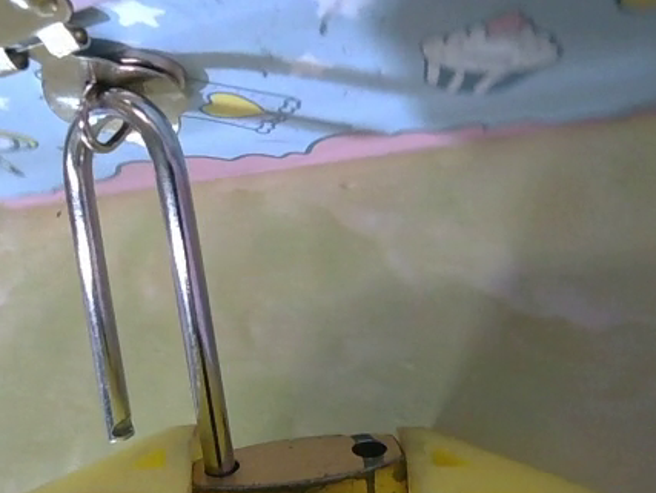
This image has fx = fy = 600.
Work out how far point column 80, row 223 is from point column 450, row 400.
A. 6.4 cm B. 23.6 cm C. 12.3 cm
A
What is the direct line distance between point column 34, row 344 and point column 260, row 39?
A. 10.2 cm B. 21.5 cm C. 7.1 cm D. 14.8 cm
A
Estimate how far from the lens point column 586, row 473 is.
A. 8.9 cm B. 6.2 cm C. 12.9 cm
A
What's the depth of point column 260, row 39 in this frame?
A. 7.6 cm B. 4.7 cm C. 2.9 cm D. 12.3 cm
A
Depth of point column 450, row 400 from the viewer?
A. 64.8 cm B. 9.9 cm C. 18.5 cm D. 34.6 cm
B
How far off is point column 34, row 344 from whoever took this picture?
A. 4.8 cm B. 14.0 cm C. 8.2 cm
B
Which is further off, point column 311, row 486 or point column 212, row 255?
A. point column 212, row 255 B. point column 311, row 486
A
